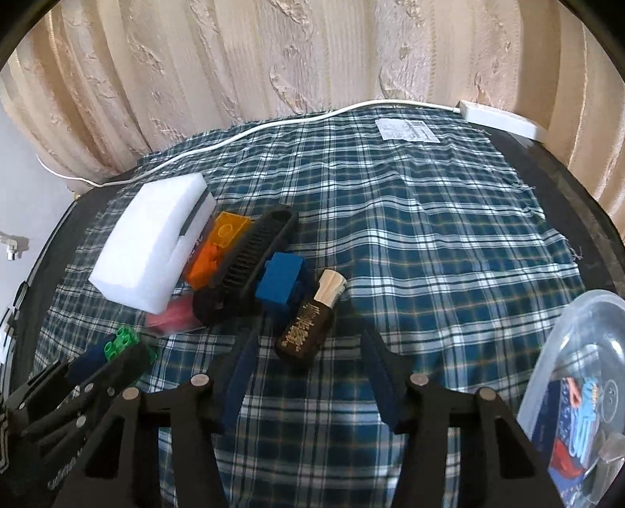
Is the spot at pixel (285, 267) nearer to the camera than the spot at pixel (223, 231), or the other way round?
Answer:
the spot at pixel (285, 267)
How much distance separates the camera from the spot at pixel (269, 218)?
Answer:
about 7.3 inches
Give the depth of the spot at pixel (503, 163) relative to the camera.
Answer:
about 8.8 inches
In this picture, how far from the camera is the spot at pixel (269, 138)?
Answer:
about 13.0 inches
